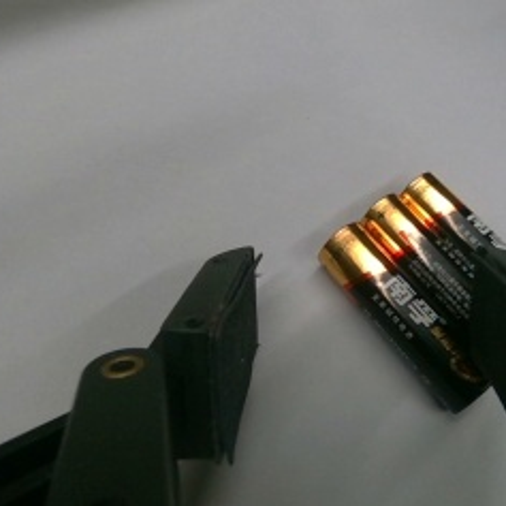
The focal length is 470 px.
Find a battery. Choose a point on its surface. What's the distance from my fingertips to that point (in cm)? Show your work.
Where the fingertips would meet: at (358, 287), depth ≈ 11.4 cm
Battery: at (364, 272), depth ≈ 11.4 cm
Ahead = object depth − fingertip depth = 11.4 − 11.4 = 0.0 cm
Right of the fingertips ≈ 0.2 cm
Down from the fingertips ≈ -0.4 cm
Total distance = √(ahead² + right² + down²) = √(0.0² + 0.2² + (-0.4)²) = 0.4 cm
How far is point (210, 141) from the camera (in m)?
0.14
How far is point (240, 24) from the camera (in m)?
0.17
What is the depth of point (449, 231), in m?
0.12
